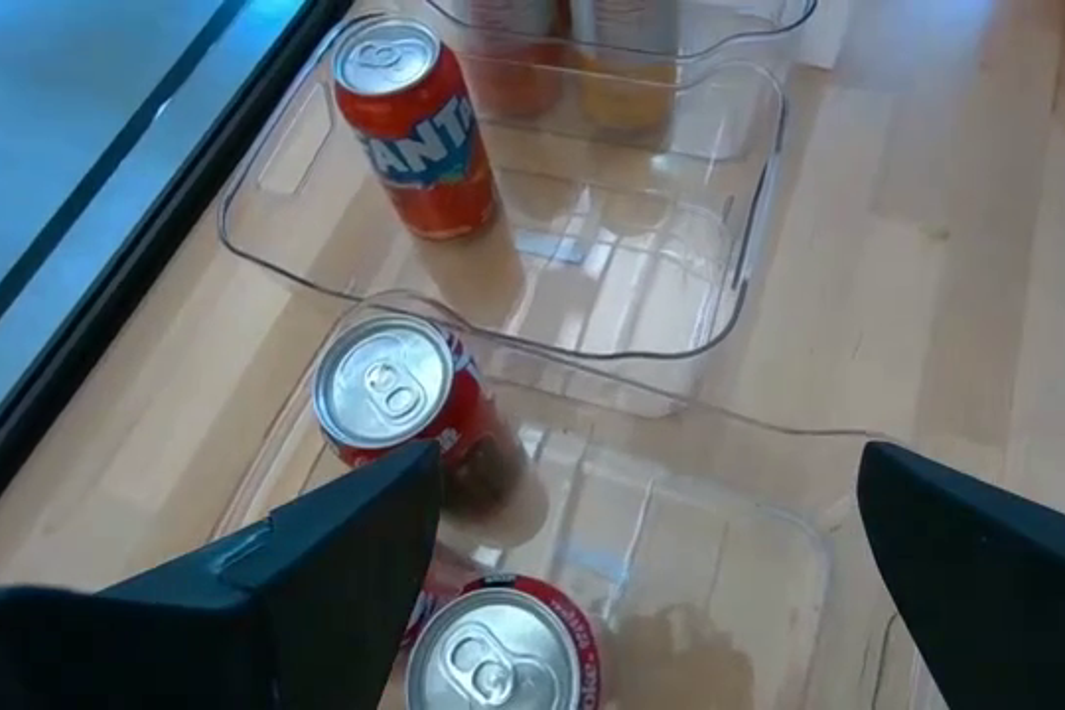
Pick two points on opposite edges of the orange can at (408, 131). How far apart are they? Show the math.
Actual size ≈ 6.1 cm
Edges: (363, 145), (474, 111)
Size in the image = sqrt((474 - 363)^2 + (145 - 111)^2) = 116 px
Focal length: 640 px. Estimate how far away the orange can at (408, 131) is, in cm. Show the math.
Depth = focal length * actual size / size in the image = 640 * 6.1 / 116 = 33.7 cm
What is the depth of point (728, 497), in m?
0.333
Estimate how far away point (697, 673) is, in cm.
30.1
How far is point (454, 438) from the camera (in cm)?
24.2
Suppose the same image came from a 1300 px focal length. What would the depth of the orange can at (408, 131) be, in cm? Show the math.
Depth = focal length * actual size / size in the image = 1300 * 6.1 / 116 = 68.4 cm
